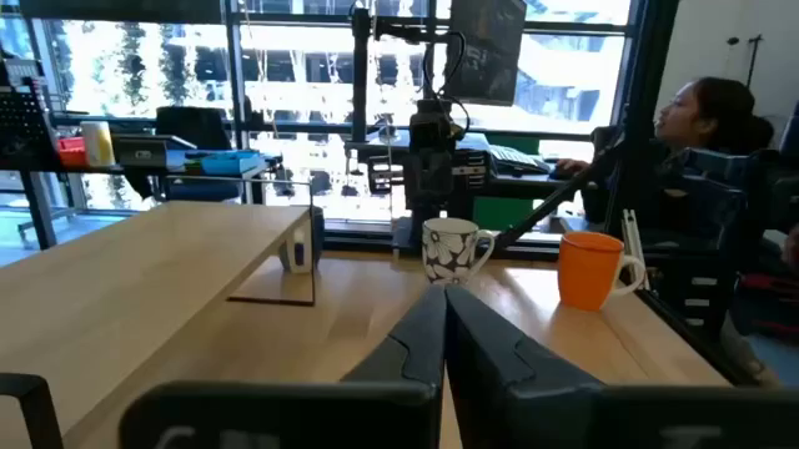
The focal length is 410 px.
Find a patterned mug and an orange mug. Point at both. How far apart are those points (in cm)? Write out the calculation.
Patterned mug: at (451, 235), depth ≈ 60.5 cm
Orange mug: at (592, 261), depth ≈ 57.7 cm
Gap in the image plane ≈ 20.3 cm
Depth gap = 60.5 − 57.7 = 2.8 cm
Distance = √(gap in the image plane² + depth gap²) = √(20.3² + 2.8²) = 20.5 cm
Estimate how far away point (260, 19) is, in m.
3.01
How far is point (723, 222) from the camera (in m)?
0.79
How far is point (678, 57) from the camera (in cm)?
277.0
